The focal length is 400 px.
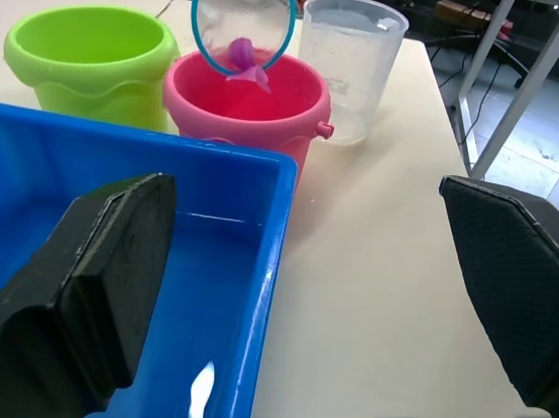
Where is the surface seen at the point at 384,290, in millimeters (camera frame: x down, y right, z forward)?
(55, 71, 267)

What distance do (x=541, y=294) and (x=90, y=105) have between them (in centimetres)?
28.2

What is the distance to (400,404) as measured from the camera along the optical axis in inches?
8.39

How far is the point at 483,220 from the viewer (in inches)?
3.19

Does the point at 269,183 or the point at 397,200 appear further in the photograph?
the point at 397,200

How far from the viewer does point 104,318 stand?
0.062 metres

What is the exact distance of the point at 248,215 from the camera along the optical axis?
9.92 inches

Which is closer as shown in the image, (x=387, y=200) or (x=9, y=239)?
(x=9, y=239)

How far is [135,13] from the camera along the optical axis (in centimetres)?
31.3

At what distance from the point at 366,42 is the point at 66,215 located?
11.86 inches

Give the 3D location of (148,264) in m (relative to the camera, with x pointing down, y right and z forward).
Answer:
(0.011, -0.025, 0.077)

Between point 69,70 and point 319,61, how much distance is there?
18.8 centimetres

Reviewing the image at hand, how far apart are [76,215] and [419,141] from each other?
0.393m

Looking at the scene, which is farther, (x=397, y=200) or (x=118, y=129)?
(x=397, y=200)

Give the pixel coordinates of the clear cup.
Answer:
[351, 65]

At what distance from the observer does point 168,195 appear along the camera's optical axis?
0.094 metres

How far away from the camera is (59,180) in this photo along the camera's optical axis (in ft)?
0.843

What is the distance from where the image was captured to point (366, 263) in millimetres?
281
